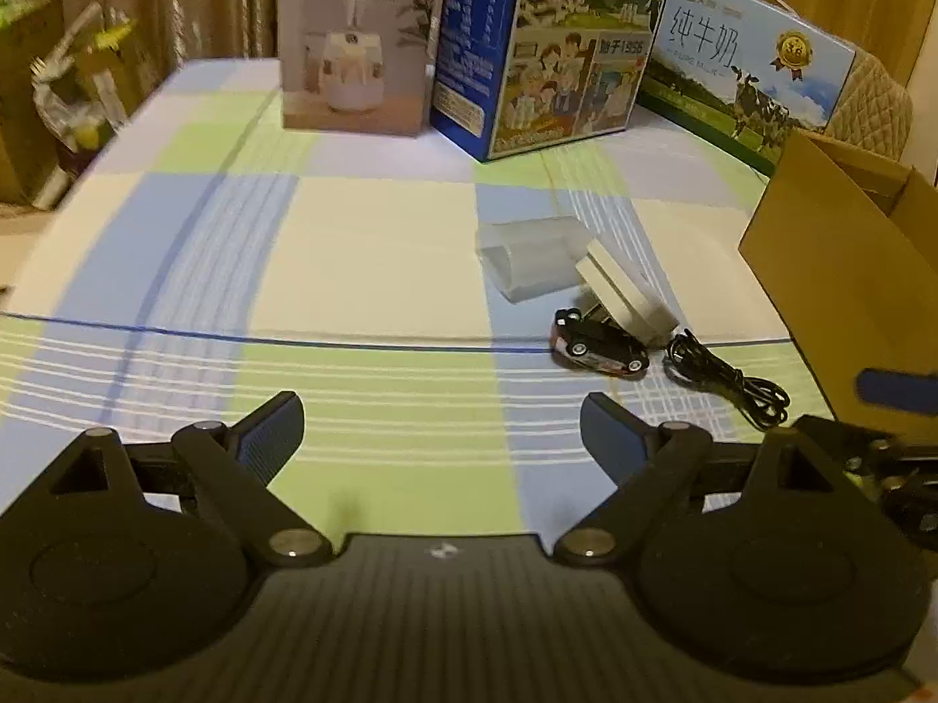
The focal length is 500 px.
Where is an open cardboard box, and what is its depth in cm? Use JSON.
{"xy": [859, 269], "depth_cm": 24.8}
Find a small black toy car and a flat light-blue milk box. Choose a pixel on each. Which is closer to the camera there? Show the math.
Small black toy car: at (598, 349), depth ≈ 27.2 cm
Flat light-blue milk box: at (745, 68), depth ≈ 47.9 cm
Depths: 27.2 < 47.9
Closer: small black toy car
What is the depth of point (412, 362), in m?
0.275
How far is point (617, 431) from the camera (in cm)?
11.3
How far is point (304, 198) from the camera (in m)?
0.371
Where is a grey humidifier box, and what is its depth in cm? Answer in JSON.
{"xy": [354, 38], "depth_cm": 38.6}
